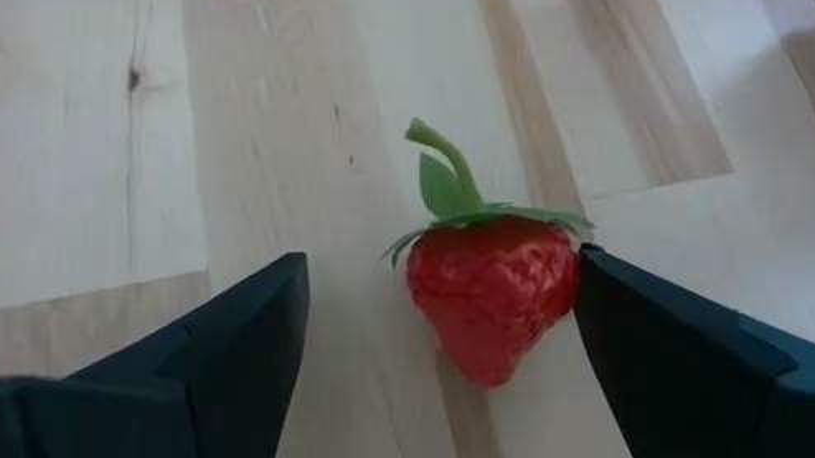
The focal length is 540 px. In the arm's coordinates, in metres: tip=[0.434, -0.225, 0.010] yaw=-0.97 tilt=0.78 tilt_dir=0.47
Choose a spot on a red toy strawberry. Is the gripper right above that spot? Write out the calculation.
Red toy strawberry: at (490, 292)
Where the gripper would land: (437, 273)
Error right in the image ≈ 0.005 m
Error up in the image ≈ -0.008 m
Image right, in the arm's axes = (cos(yaw), sin(yaw)) = (cos(-0.97), sin(-0.97)) = (0.565, -0.825)
Image up, in the arm's axes = (-sin(yaw), cos(yaw)) = (0.825, 0.565)
Move = error right × image right + error up × image up = 0.005 × (0.565, -0.825) + (-0.008) × (0.825, 0.565) = (-0.004, -0.009) m
Goal = tip + move = (0.434, -0.225) + (-0.004, -0.009) = (0.430, -0.234) m
Distance to move = √((-0.004)² + (-0.009)²) = 0.010 m
Lined up (within 0.02 m)? 0.010 < 0.02, so yes
